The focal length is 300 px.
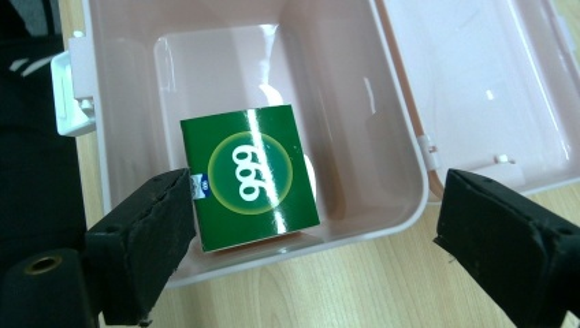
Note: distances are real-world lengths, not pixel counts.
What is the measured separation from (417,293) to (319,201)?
4.96 inches

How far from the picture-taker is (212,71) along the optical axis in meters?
0.286

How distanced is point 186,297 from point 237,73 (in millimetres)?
206

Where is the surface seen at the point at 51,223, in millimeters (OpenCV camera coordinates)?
(-196, 49, 243)

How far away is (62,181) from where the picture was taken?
25.0cm

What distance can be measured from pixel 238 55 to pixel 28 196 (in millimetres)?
218

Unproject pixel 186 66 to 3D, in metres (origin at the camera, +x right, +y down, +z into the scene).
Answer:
(-0.098, -0.093, 0.283)

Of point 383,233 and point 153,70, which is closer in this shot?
point 383,233

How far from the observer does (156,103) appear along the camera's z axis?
260 mm

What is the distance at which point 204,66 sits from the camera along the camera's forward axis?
0.937ft

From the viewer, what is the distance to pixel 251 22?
29.9 cm

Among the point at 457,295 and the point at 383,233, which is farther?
the point at 457,295

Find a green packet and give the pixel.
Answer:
[249,179]

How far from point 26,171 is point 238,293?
204mm

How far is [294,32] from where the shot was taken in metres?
0.303

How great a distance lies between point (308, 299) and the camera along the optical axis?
25.8 centimetres

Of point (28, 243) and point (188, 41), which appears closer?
point (28, 243)

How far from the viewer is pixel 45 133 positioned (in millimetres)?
253
